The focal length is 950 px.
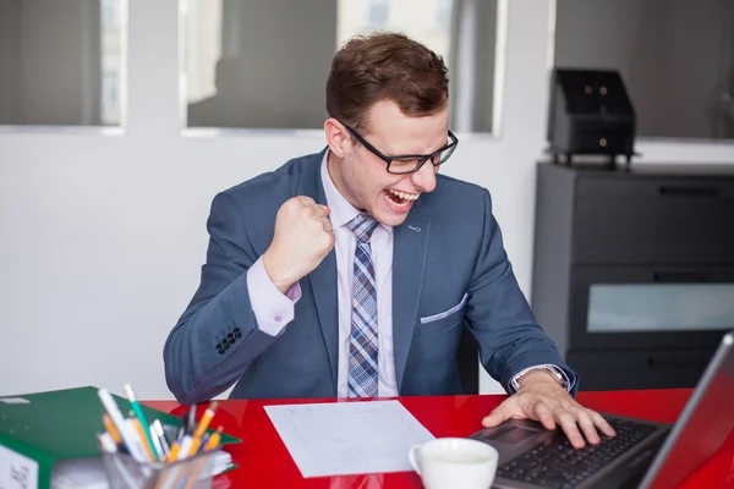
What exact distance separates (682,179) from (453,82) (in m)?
0.96

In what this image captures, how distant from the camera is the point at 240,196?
2000 millimetres

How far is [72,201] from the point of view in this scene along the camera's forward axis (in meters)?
3.52

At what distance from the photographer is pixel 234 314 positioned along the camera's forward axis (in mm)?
1654

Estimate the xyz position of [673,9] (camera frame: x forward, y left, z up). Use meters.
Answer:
(3.91, -1.26, 0.97)

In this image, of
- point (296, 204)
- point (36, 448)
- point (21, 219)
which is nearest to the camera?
point (36, 448)

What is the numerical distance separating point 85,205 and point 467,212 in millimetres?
1919

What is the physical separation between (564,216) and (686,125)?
0.86 m

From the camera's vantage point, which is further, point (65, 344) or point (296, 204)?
point (65, 344)

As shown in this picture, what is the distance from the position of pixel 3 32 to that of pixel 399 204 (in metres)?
2.17

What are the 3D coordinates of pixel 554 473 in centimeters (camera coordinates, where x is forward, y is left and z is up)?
(129, -25, -31)

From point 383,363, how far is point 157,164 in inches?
73.5

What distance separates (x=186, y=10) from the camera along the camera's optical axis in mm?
3529

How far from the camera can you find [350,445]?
1435 millimetres

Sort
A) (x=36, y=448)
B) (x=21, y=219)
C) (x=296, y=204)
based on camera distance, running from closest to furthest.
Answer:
(x=36, y=448) → (x=296, y=204) → (x=21, y=219)

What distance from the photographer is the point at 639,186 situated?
3.50m

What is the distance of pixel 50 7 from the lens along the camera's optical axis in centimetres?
347

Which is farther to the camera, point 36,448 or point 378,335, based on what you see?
point 378,335

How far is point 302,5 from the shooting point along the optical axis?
143 inches

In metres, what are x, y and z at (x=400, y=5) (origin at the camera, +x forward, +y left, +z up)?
(3.72, -0.13, 0.94)

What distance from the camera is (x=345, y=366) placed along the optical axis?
77.3 inches

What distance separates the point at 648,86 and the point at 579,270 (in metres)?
0.96

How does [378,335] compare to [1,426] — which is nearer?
[1,426]
